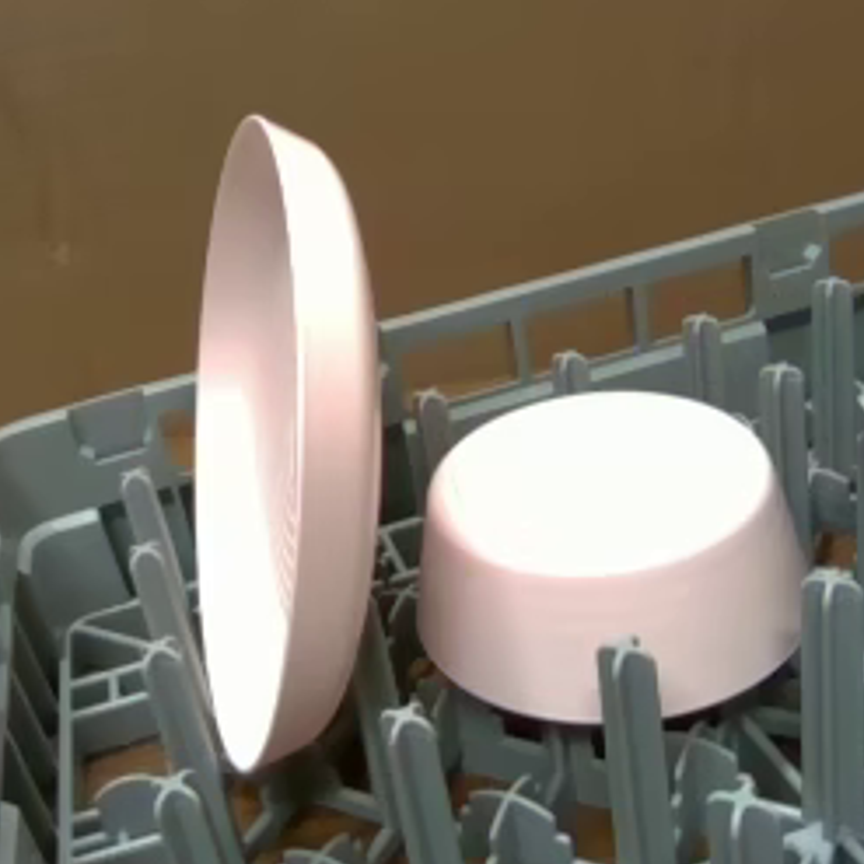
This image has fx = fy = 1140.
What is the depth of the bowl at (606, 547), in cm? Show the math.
True span ≈ 10.3 cm
Edges: (421, 557), (799, 557)
Apparent span = 799 - 421 = 378 px
Distance = focal length * true span / apparent span = 1140 * 10.3 / 378 = 31.1 cm
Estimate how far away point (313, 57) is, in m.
0.553
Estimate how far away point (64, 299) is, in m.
0.601
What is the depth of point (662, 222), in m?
0.590
